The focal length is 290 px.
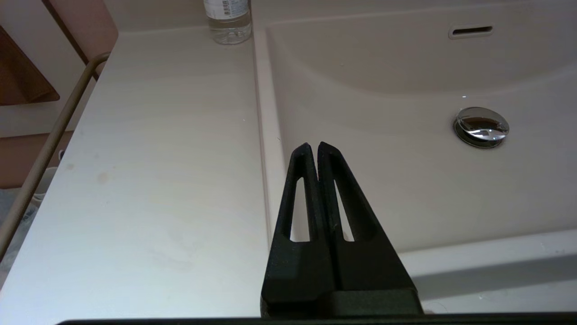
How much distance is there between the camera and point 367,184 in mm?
361

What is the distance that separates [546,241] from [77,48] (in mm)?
701

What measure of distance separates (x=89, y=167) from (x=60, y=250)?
3.82 inches

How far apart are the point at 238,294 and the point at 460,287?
0.597 ft

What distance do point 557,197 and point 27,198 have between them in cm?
66.8

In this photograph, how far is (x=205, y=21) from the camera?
19.43 inches

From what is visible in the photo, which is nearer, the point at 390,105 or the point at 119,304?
the point at 119,304

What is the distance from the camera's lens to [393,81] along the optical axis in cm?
44.9

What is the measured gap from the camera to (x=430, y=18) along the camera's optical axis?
396 millimetres

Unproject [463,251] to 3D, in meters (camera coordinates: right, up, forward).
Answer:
(0.127, -0.062, 0.212)

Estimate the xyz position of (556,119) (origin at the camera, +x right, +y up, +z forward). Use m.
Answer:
(0.385, 0.068, 0.415)

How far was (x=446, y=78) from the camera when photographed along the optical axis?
17.80 inches

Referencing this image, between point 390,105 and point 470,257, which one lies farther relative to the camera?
point 390,105

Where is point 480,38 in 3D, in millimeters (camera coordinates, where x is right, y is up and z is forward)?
(279, 187, 420)

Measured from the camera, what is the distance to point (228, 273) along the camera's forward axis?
25.7 cm

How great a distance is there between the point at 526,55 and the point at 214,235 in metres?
0.515

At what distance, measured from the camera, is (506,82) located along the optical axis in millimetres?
458

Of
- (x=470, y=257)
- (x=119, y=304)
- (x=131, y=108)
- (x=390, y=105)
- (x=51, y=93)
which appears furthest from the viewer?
(x=51, y=93)

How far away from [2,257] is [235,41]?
41.2 cm

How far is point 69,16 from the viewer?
0.477 m

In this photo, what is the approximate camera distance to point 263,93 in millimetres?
293

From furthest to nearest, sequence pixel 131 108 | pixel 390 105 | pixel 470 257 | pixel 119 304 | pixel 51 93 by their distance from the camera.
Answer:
pixel 51 93 → pixel 390 105 → pixel 131 108 → pixel 119 304 → pixel 470 257

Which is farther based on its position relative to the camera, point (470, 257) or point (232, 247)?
point (232, 247)
